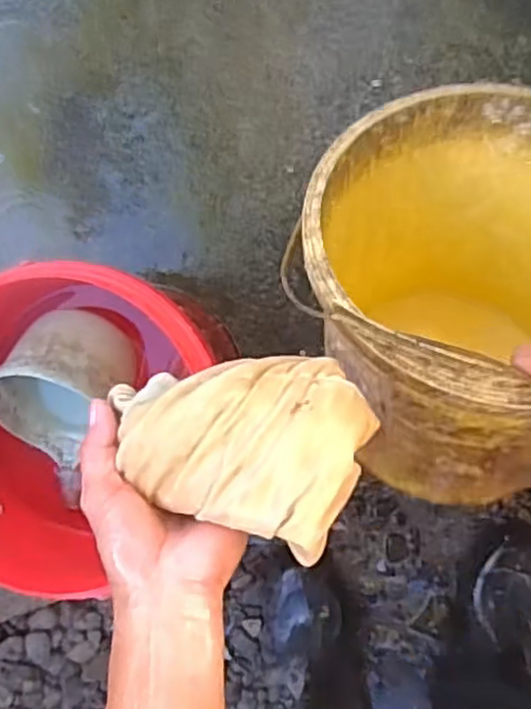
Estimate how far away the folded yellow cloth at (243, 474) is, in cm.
34.6
